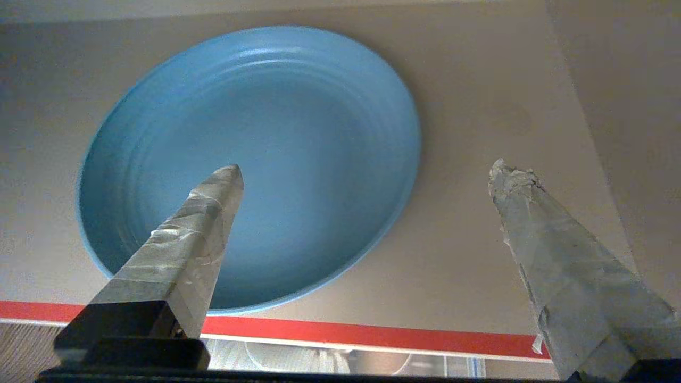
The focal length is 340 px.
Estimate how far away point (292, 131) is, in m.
0.235
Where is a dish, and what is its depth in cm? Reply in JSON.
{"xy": [250, 164], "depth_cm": 22.7}
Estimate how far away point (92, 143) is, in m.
0.213
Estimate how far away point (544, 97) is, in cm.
22.7
